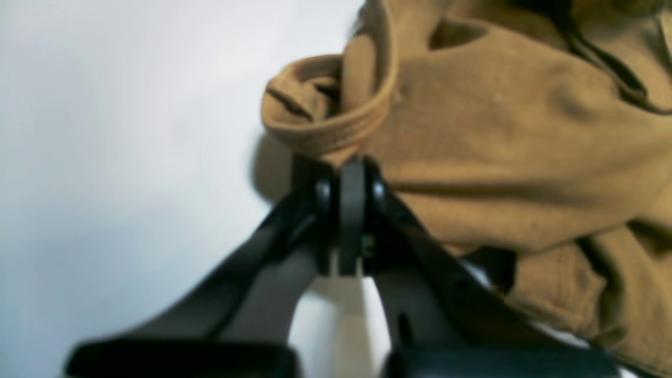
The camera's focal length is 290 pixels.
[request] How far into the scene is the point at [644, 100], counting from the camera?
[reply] 12.3 cm.
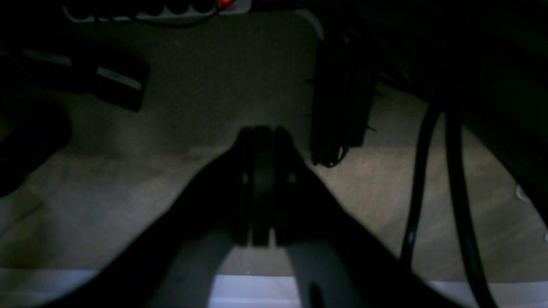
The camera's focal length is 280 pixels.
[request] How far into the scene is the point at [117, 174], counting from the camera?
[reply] 70.4 cm.
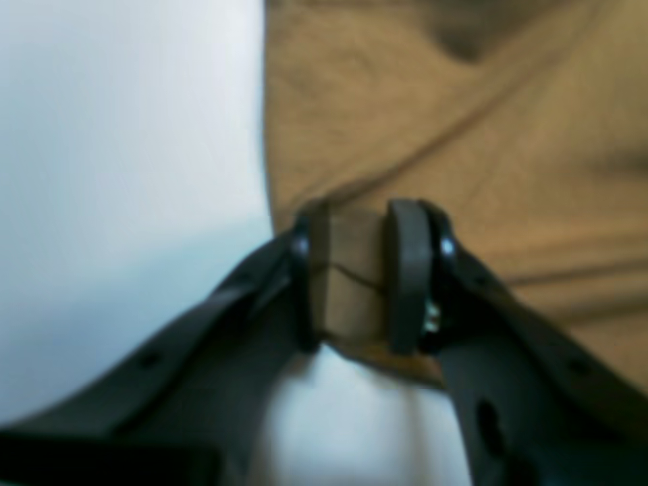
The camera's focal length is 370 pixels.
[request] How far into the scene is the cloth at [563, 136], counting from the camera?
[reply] 13.3 cm.
